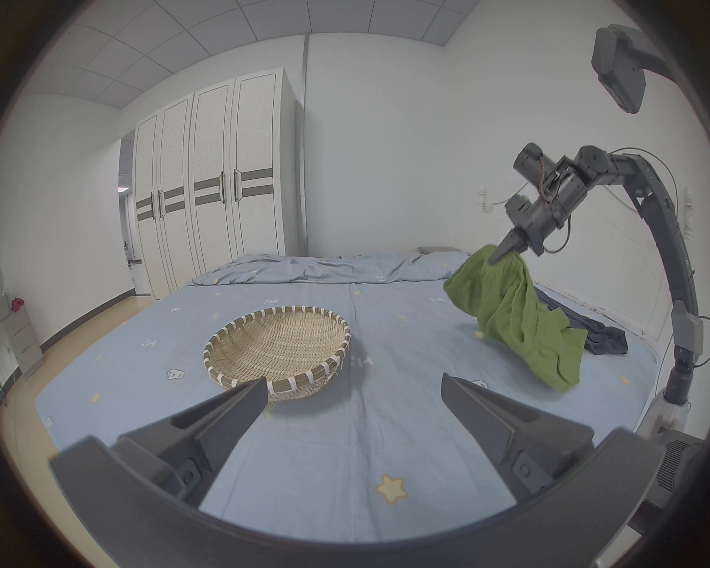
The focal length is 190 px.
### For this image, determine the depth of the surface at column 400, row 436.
0.226 meters, roughly.

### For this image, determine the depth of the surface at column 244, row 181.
1.156 meters, roughly.

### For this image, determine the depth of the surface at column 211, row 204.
1.179 meters, roughly.

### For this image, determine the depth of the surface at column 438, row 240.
1.909 meters, roughly.

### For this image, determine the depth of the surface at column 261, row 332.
0.439 meters, roughly.

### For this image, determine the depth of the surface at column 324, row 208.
1.752 meters, roughly.

